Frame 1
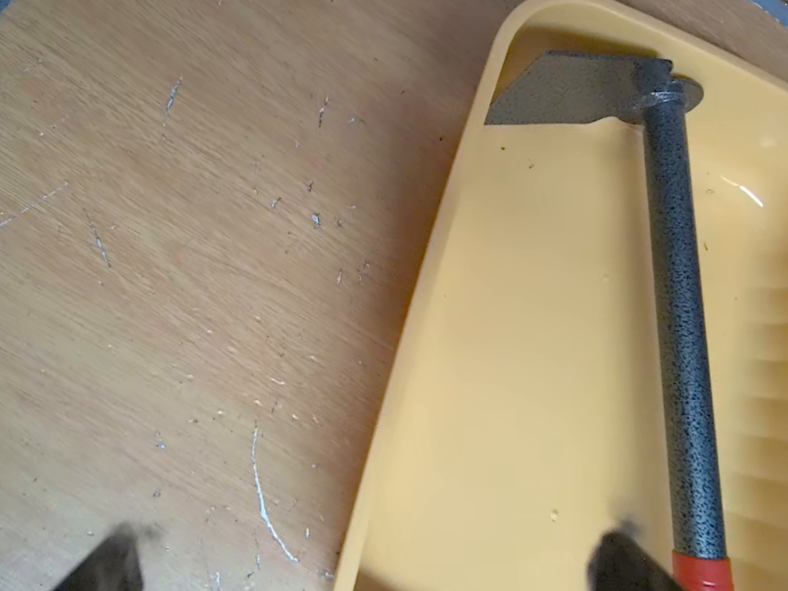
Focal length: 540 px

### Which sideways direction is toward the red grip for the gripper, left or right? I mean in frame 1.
right

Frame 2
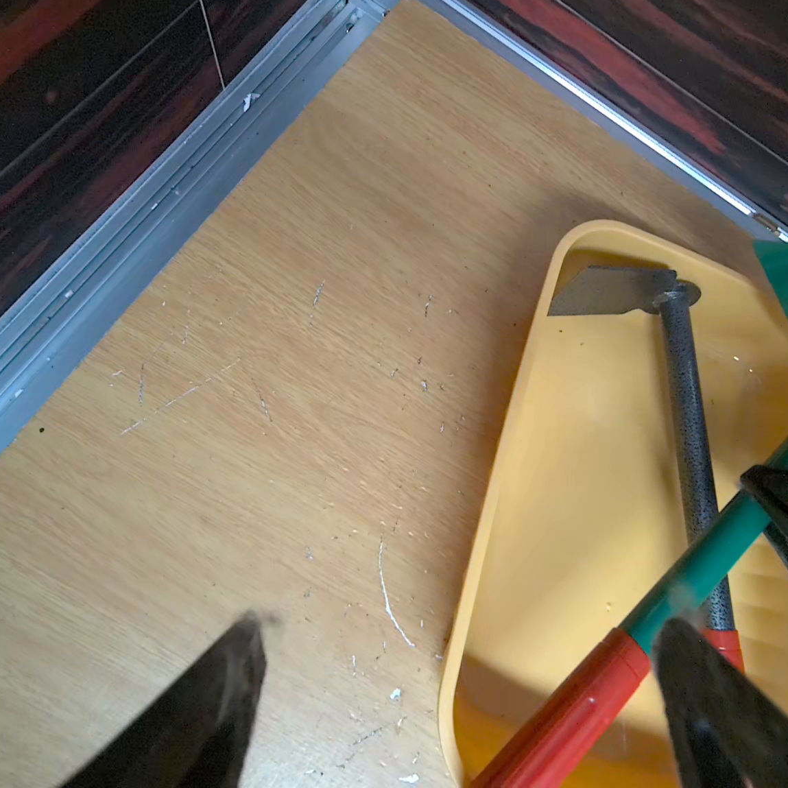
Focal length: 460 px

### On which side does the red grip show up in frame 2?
right

